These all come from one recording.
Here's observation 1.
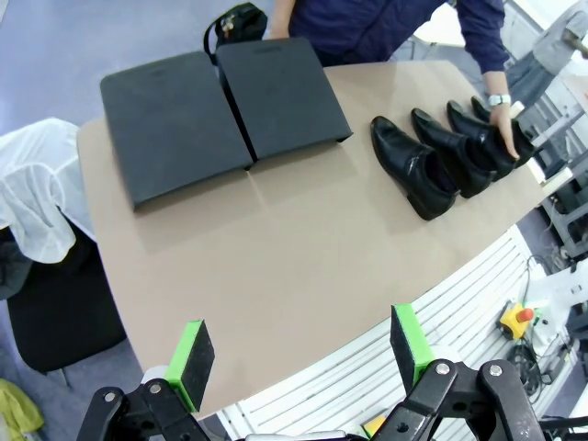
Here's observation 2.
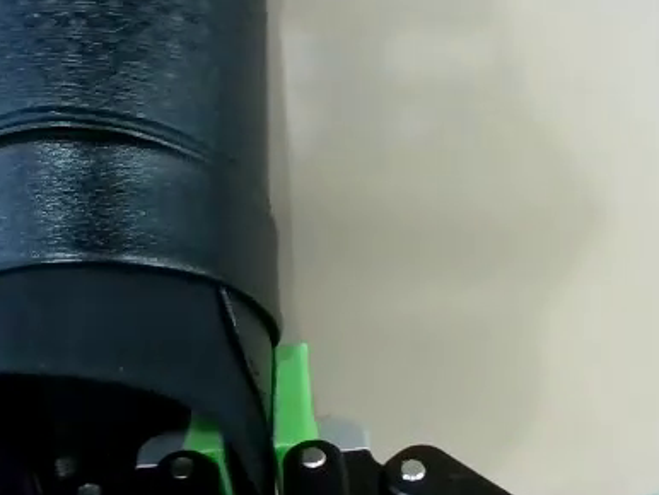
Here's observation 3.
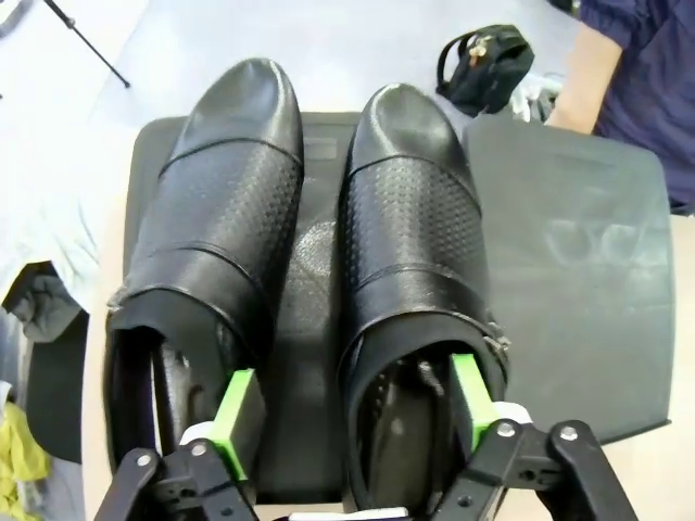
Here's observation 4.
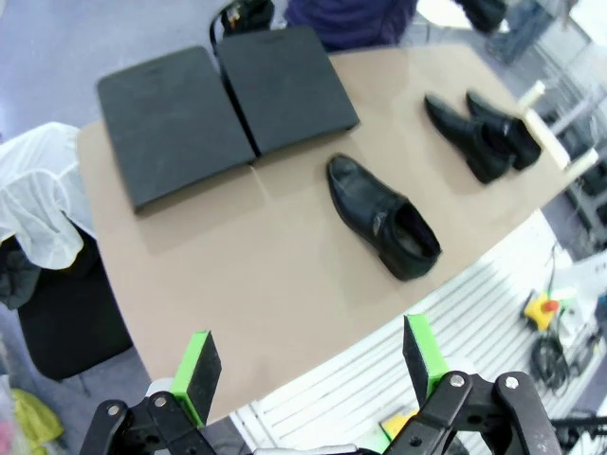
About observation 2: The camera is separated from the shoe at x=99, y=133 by 102 mm.
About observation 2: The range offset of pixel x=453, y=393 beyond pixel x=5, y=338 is 118 mm.
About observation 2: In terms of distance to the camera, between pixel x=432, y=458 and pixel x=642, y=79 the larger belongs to pixel x=642, y=79.
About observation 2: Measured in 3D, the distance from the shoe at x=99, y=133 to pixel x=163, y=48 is 21 mm.
